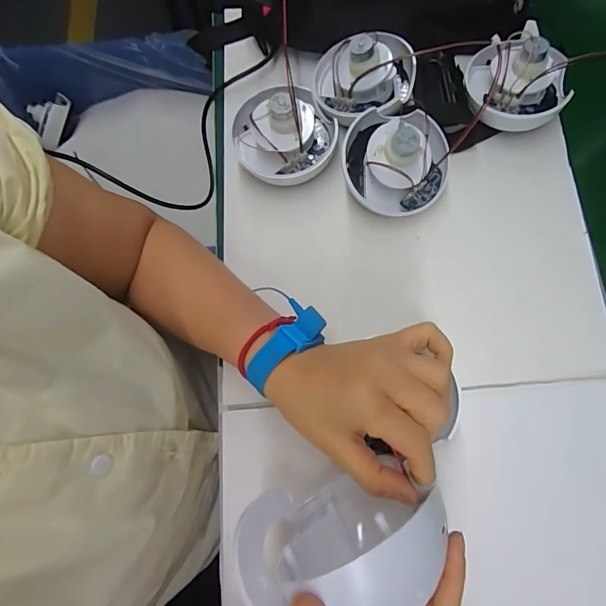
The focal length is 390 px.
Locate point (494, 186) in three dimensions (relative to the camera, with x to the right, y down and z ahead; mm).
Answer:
(214, -129, 410)

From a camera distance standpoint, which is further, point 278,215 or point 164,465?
point 278,215

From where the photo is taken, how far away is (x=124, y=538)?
0.240 metres

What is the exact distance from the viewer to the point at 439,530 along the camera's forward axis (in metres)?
0.211

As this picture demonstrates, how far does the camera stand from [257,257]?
1.379ft

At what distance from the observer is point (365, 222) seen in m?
0.409

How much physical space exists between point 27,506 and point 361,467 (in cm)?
17.6

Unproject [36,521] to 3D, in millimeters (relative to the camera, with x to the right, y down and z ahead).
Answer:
(-132, 110, 215)

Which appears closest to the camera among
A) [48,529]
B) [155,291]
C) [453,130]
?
[48,529]

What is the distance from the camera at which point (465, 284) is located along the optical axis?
1.364 feet

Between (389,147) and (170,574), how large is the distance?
435mm

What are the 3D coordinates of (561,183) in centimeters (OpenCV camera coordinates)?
(27.5, -12.6, 38.4)

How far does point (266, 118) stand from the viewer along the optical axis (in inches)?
15.07

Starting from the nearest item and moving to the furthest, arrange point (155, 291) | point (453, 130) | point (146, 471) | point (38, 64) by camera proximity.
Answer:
1. point (146, 471)
2. point (155, 291)
3. point (453, 130)
4. point (38, 64)

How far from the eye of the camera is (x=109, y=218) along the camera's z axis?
0.339 m

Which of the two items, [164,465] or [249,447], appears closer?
[164,465]

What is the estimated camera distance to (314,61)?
45.5 centimetres

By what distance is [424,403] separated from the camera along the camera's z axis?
8.66 inches

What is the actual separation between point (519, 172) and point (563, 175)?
44mm

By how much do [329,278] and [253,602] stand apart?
0.279 m

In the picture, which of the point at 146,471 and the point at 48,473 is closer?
the point at 48,473

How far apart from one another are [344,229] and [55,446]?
11.80 inches

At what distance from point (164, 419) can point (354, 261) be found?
0.766 feet
